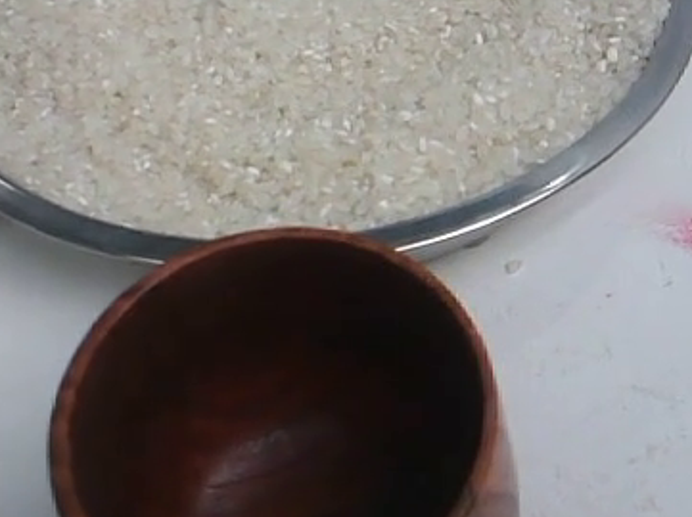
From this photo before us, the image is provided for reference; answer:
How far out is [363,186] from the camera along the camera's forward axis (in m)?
0.228

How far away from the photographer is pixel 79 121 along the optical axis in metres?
0.248

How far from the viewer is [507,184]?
0.728ft

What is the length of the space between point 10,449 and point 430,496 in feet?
0.349

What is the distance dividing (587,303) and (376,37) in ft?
0.315

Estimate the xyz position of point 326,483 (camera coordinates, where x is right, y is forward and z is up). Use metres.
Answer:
(-0.004, 0.188, -0.044)

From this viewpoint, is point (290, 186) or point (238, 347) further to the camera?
point (290, 186)

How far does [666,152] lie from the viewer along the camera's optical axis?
0.892ft

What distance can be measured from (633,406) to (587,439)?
0.014 metres

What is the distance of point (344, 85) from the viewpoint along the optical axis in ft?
0.843

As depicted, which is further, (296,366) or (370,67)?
(370,67)

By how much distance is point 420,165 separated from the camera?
230 mm

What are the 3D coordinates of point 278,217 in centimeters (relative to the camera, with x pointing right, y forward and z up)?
(-1.6, 22.3, 1.0)

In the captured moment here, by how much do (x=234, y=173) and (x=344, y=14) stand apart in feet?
0.231

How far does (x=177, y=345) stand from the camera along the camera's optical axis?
0.167 meters

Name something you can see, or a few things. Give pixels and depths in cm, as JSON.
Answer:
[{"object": "cup", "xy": [301, 445], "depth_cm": 19.1}]

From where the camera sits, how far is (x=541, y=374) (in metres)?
0.229

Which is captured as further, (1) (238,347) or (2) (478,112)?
(2) (478,112)
